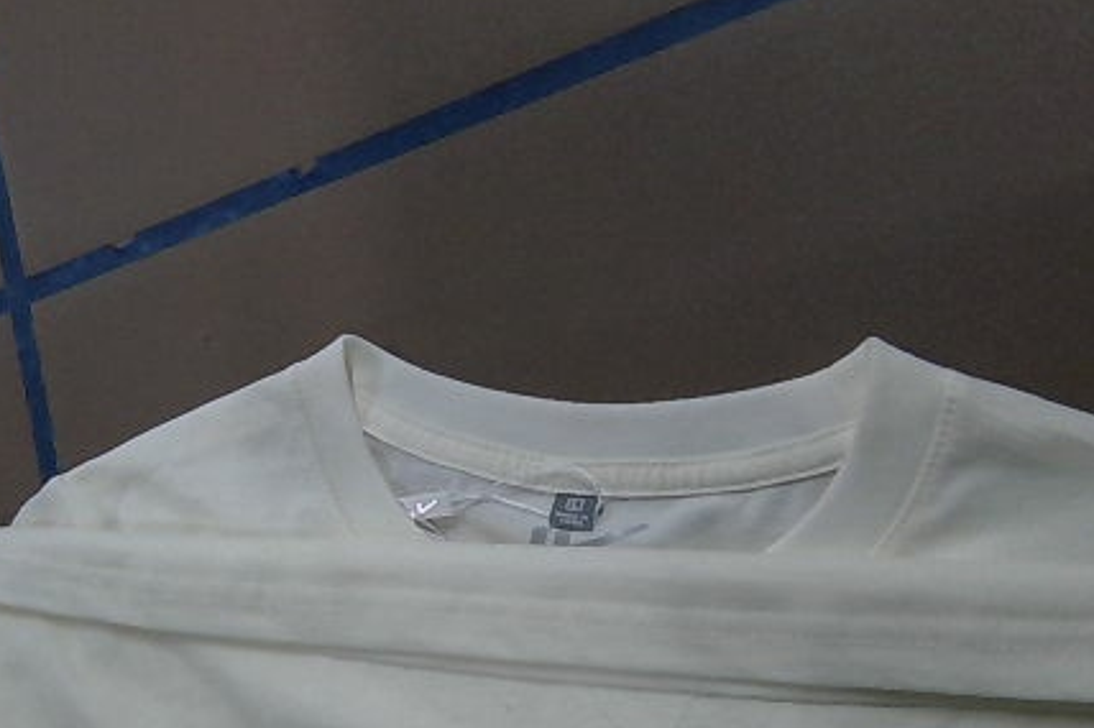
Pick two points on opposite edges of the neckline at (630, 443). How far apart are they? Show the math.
True size ≈ 19.2 cm
Opposite edges: (315, 442), (938, 445)
Size in pixels = √((938 − 315)² + (445 − 442)²) = 623 px
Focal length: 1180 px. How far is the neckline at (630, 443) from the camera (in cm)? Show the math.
Depth = focal length × true size ÷ size in pixels = 1180 × 19.2 ÷ 623 = 36.4 cm
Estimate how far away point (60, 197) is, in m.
0.445
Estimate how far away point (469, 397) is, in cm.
37.6
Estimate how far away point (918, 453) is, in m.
0.325
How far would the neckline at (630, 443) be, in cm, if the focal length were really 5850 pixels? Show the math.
Depth = focal length × true size ÷ size in pixels = 5850 × 19.2 ÷ 623 = 180.3 cm
